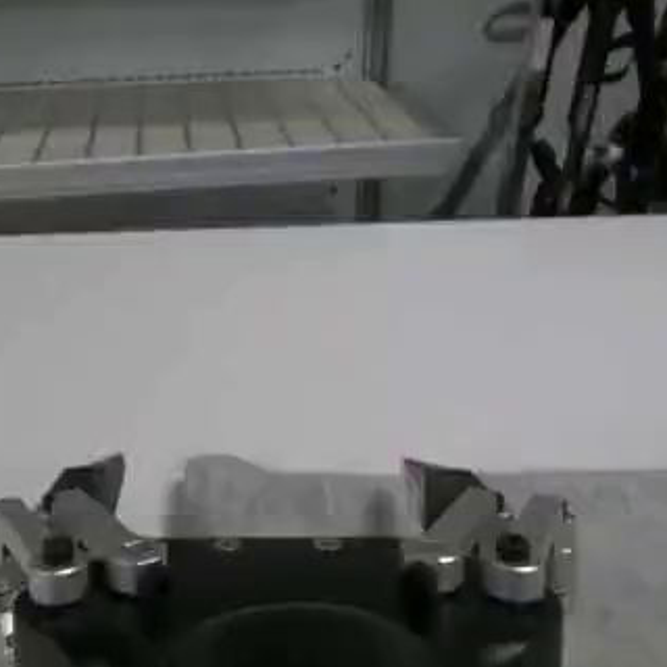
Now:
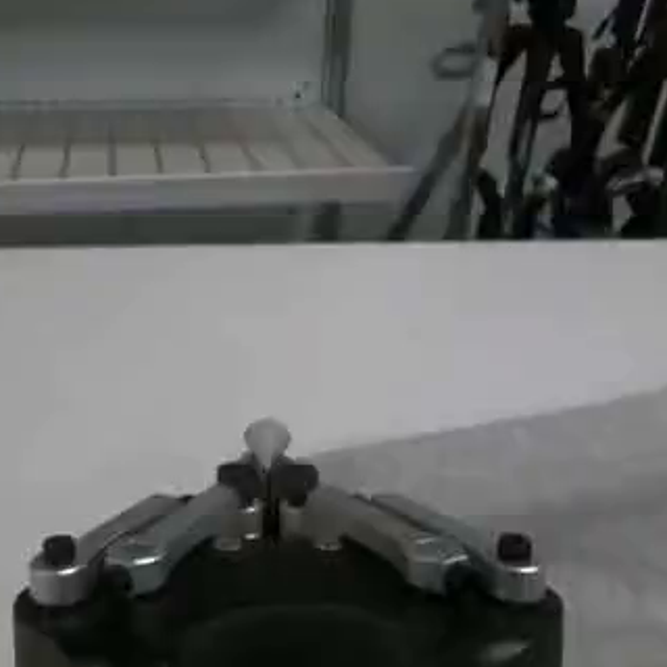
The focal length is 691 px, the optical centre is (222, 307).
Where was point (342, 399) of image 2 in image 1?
[360, 403]
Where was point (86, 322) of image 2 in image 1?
[81, 314]
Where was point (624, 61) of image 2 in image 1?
out of view
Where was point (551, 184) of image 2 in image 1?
[615, 154]
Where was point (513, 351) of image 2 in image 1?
[565, 345]
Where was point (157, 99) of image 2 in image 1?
[190, 74]
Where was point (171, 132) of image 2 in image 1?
[204, 108]
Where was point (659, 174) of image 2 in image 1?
out of view
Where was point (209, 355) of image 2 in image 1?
[212, 351]
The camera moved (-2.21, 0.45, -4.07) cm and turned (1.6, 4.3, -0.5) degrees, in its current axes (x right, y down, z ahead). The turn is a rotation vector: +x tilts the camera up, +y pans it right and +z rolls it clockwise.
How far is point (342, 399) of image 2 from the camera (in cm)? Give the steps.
Match in image 1: (360, 403)
Lens distortion: small
Without the rotation = (360, 403) rotated by (-1.6, -4.3, 0.5) degrees = (306, 422)
Shift in x = 306 - 342 = -36 px
Pixels from centre = 306 - 222 = 84 px
Depth = (focal length * move right - pixels from centre * move ahead) / shift = (691 * (-2.21) - 84 * (-4.07)) / (-36) = (-1527.11 - (-341.88)) / (-36) = -1185.23 / (-36) = 32.9 cm
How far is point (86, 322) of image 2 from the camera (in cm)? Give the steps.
Match in image 1: (81, 314)
Lens distortion: small
Without the rotation = (81, 314) rotated by (-1.6, -4.3, 0.5) degrees = (26, 332)
Shift in x = 26 - 86 = -60 px
Pixels from centre = 26 - 222 = -196 px
Depth = (focal length * move right - pixels from centre * move ahead) / shift = (691 * (-2.21) - (-196) * (-4.07)) / (-60) = (-1527.11 - 797.72) / (-60) = -2324.83 / (-60) = 38.7 cm
